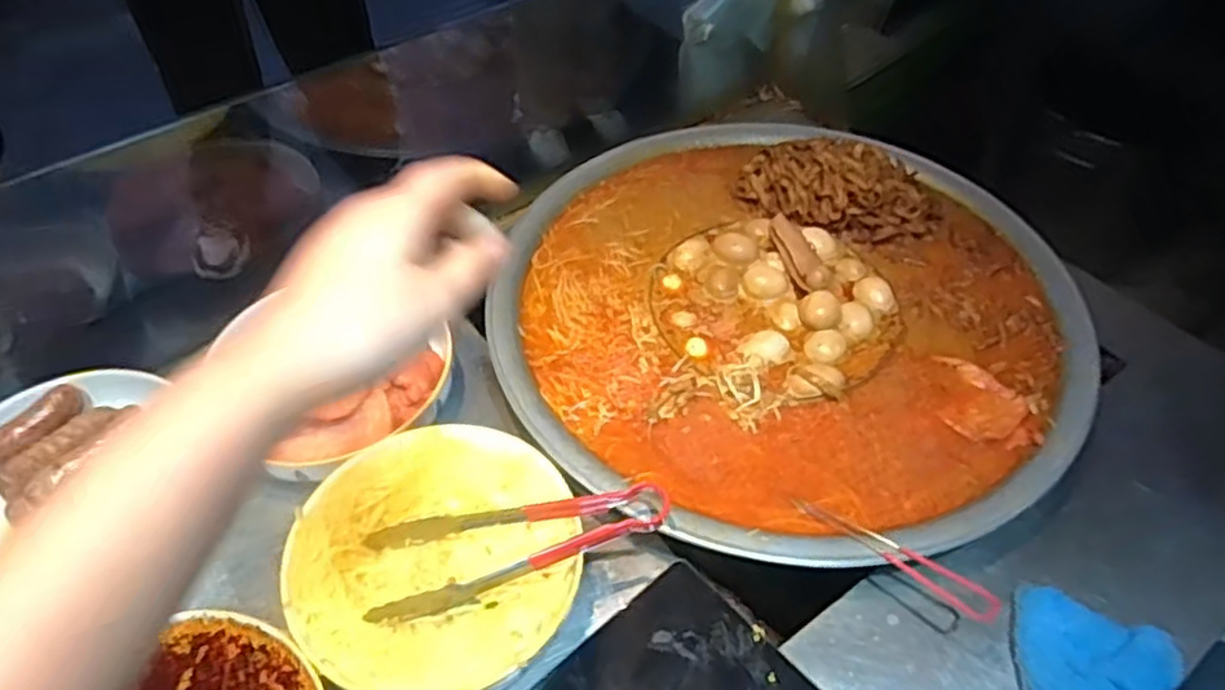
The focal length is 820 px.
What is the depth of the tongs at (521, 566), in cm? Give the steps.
Edge pixels: (363, 617), (667, 499)
Actual span ≈ 25.4 cm
Span in the image = √((667 - 363)² + (617 - 499)²) = 326 px
Depth = focal length × actual span / span in the image = 820 × 25.4 / 326 = 63.9 cm
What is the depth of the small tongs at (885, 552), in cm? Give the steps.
Edge pixels: (795, 506), (999, 616)
Actual span ≈ 18.1 cm
Span in the image = √((999 - 795)² + (616 - 506)²) = 232 px
Depth = focal length × actual span / span in the image = 820 × 18.1 / 232 = 64.0 cm
